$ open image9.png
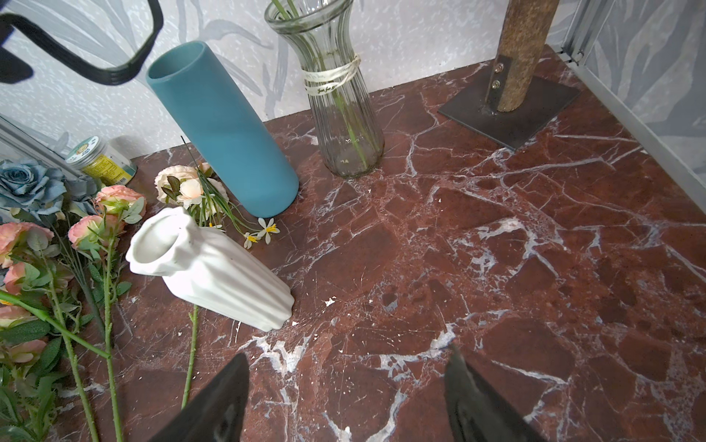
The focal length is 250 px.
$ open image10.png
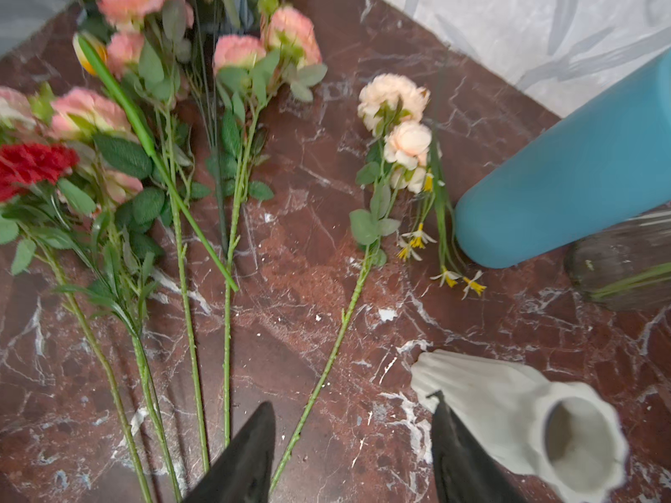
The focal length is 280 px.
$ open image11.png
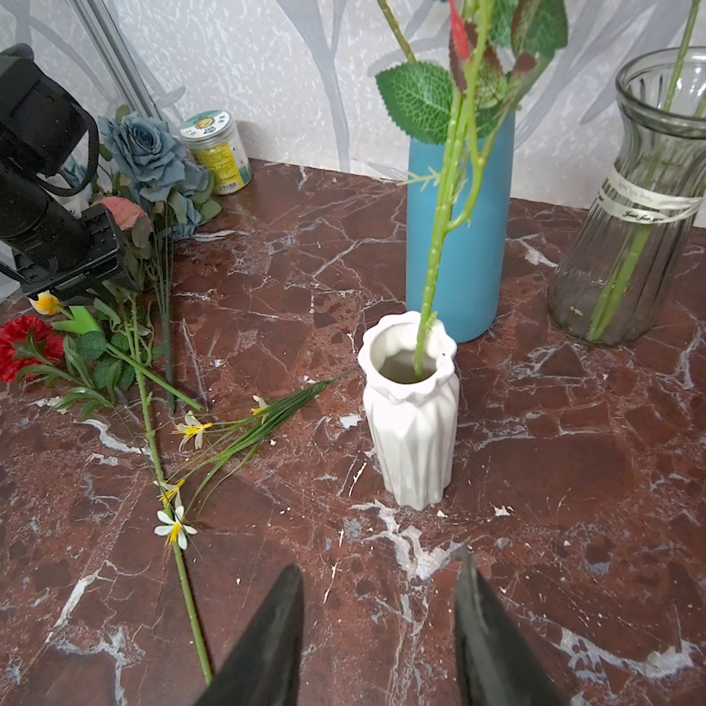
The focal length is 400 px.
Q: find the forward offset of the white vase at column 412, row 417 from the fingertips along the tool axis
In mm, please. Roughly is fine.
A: 118 mm along the approach axis.
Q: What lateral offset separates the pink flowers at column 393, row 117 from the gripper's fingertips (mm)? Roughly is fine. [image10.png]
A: For the pink flowers at column 393, row 117: 45 mm to the right.
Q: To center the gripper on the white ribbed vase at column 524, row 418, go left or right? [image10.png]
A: That's right.
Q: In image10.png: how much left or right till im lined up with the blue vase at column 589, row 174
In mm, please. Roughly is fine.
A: About 158 mm to the right, I think.
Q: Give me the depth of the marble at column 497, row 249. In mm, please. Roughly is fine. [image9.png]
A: Approximately 294 mm.
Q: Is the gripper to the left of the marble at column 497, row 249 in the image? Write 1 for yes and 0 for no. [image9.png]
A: 1
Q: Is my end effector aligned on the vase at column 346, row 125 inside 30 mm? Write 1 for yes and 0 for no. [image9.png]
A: 0
